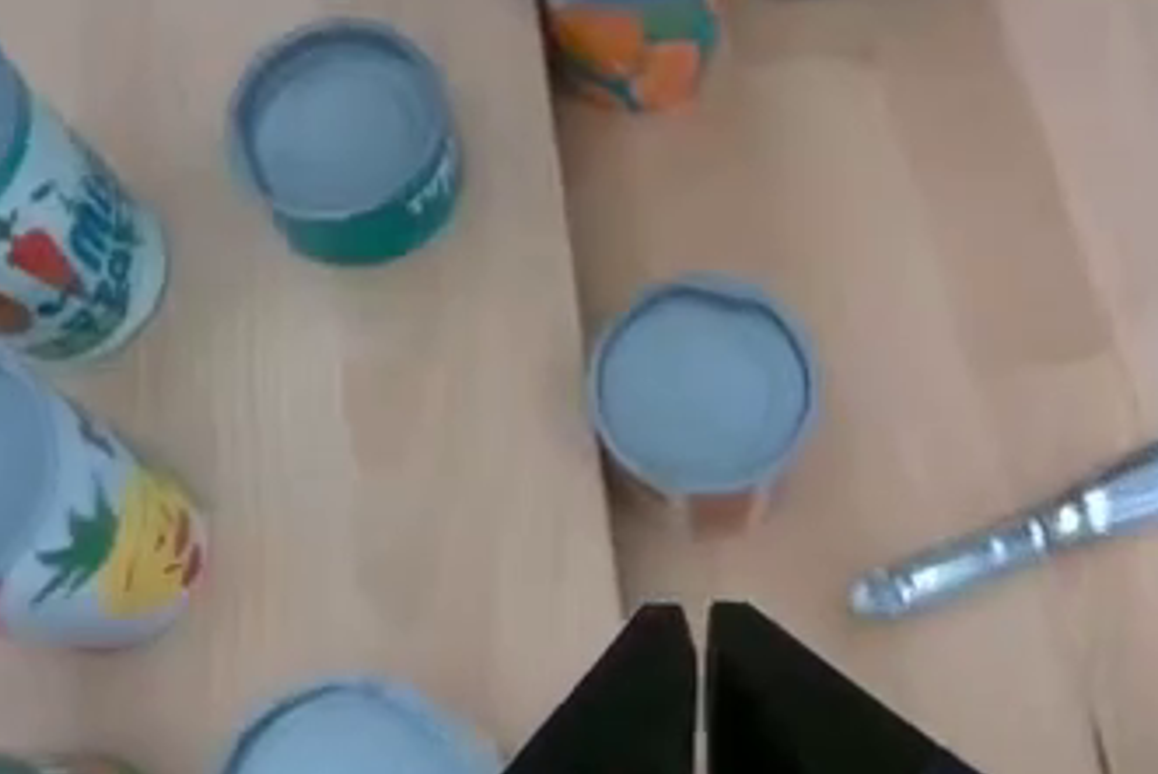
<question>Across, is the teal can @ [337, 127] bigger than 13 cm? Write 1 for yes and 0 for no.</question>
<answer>0</answer>
